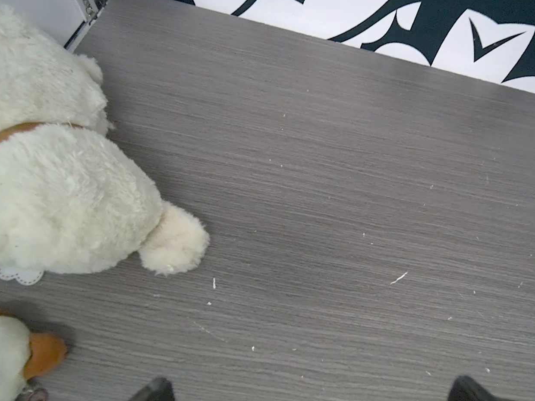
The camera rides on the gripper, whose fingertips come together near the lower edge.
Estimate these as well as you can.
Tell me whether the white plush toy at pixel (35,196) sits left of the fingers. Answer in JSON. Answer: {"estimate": true}
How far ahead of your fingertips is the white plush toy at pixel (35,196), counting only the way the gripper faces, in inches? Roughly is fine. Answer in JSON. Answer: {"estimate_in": 5}
